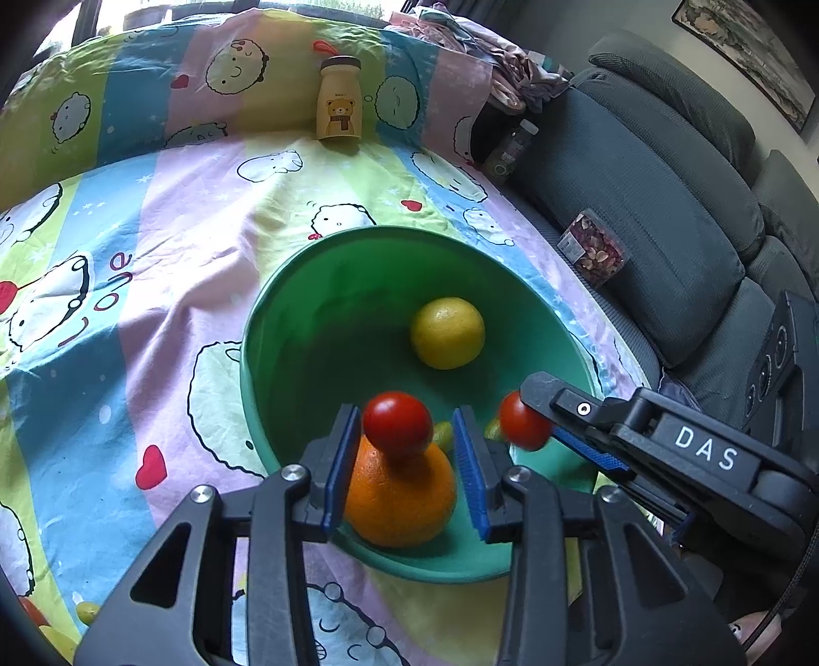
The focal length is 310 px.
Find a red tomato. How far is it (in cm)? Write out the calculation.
Pixel: (398, 423)
Edge pixels: (372, 398), (423, 449)
Apparent size = √((423 − 372)² + (449 − 398)²) = 72 px
Actual size ≈ 2.8 cm
Distance from the camera = focal length × actual size / apparent size = 310 × 2.8 / 72 = 12.1 cm
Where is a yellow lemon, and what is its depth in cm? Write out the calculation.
Pixel: (447, 333)
Edge pixels: (413, 350), (481, 316)
Apparent size = √((481 − 413)² + (350 − 316)²) = 76 px
Actual size ≈ 5.3 cm
Distance from the camera = focal length × actual size / apparent size = 310 × 5.3 / 76 = 21.6 cm
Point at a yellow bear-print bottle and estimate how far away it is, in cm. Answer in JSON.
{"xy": [339, 98], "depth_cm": 34.0}
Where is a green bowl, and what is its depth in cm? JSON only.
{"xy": [266, 318], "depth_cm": 13.2}
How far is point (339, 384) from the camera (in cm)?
19.7
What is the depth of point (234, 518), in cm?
6.2
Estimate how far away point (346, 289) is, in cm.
21.2
